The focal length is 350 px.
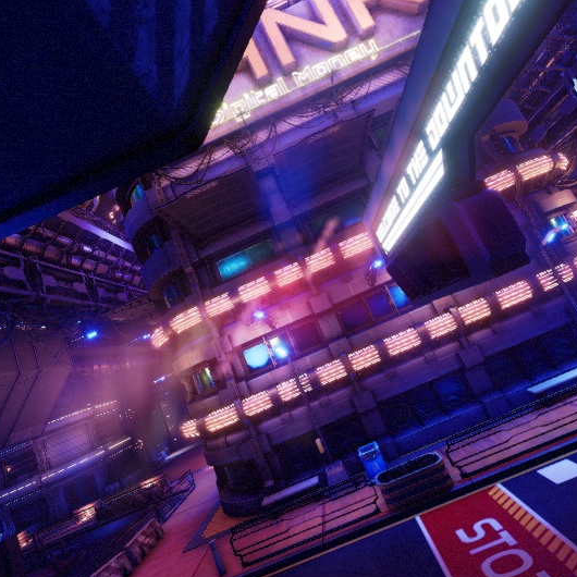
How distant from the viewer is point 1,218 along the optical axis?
2.22 meters

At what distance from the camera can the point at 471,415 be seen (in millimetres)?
14857

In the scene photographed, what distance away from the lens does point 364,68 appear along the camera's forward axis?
16.6 metres

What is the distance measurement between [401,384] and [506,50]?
15.1 meters

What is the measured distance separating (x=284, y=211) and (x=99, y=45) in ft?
51.3

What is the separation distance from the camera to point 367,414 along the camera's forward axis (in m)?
15.7

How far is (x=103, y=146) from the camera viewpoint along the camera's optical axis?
80.6 inches

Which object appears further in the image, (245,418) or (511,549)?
(245,418)

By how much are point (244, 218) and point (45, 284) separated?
1268cm

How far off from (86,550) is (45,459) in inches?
693

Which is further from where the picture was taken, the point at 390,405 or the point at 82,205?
the point at 82,205

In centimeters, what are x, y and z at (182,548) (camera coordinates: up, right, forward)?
(-1116, -457, 1502)

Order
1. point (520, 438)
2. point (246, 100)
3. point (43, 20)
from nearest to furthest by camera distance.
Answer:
point (43, 20), point (520, 438), point (246, 100)

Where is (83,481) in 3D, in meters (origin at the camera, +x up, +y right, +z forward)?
(-19.62, -20.88, 35.34)

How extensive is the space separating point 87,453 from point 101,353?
1265cm

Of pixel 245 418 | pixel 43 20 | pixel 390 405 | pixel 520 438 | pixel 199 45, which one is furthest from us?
pixel 390 405

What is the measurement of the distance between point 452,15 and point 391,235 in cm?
304

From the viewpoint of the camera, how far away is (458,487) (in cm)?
1083

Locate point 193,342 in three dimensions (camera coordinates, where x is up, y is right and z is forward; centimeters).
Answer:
(-259, -461, 1680)

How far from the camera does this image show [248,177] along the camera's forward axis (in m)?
13.4

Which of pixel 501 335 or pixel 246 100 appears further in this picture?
pixel 246 100

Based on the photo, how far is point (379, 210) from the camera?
190 inches

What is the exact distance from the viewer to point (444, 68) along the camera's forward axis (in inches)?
89.3
